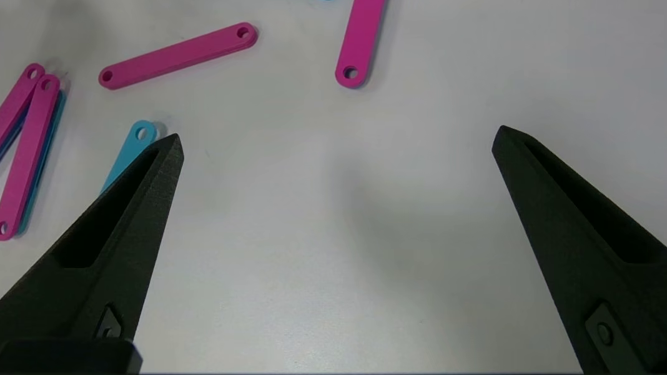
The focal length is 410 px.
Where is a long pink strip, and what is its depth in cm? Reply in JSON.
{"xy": [47, 89], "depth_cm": 31.6}
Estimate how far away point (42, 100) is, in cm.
31.2
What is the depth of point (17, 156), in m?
0.304
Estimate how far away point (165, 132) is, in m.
0.293
